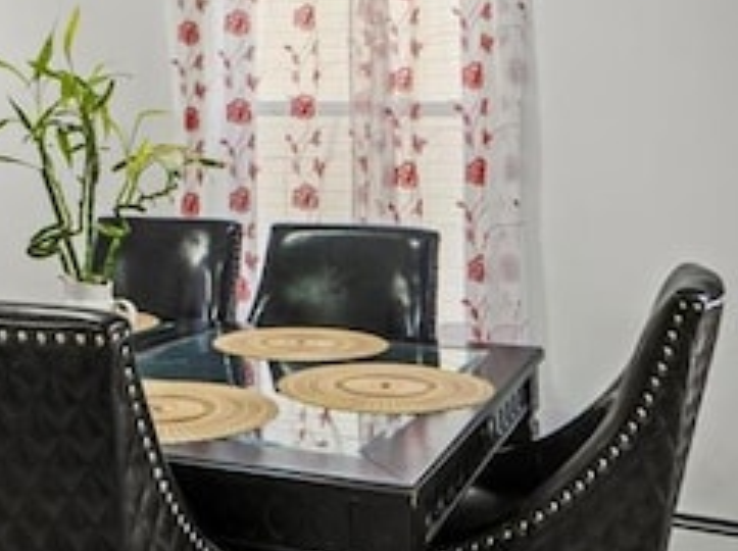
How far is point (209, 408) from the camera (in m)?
1.72
